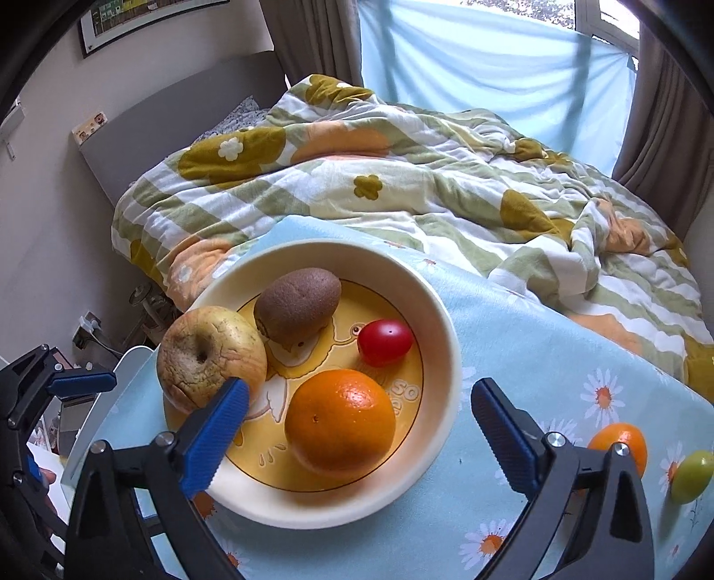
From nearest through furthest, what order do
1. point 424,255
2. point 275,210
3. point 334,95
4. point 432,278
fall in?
point 432,278
point 424,255
point 275,210
point 334,95

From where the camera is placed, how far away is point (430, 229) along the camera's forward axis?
502 millimetres

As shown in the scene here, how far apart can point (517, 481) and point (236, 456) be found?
165 mm

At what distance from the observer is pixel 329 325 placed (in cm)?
20.2

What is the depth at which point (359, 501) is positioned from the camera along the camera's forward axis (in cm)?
11.3

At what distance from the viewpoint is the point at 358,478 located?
13.7cm

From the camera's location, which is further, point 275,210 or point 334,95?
point 334,95

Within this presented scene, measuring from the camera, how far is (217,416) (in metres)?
0.082

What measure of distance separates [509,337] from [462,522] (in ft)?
0.455

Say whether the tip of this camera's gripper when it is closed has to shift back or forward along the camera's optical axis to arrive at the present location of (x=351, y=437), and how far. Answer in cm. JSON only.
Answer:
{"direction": "back", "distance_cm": 1.8}

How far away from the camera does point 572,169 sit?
601 mm

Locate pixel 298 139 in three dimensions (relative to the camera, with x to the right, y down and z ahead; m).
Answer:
(-0.159, -0.448, 0.632)

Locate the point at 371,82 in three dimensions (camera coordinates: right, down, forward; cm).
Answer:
(6.8, -114.3, 106.5)

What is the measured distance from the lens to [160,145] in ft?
2.380

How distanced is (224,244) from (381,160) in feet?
1.390

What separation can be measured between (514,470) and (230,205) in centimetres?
71.7

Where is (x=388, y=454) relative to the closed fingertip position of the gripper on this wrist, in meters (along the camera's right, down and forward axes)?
(0.017, 0.052, 0.015)

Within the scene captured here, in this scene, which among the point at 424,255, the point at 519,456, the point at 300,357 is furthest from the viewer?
the point at 424,255

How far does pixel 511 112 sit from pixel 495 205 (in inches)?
34.15

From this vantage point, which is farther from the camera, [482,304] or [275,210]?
[275,210]

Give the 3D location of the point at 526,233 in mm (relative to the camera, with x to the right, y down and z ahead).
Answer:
(345, -147, 470)

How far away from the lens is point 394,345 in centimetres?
16.5

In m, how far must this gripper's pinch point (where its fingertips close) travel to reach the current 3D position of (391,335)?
0.045

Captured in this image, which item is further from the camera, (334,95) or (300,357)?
(334,95)

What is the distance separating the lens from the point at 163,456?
56 millimetres

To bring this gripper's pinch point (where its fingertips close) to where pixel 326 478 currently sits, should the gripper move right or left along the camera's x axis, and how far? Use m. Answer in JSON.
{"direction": "left", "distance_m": 0.020}

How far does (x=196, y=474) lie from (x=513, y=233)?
23.56 inches
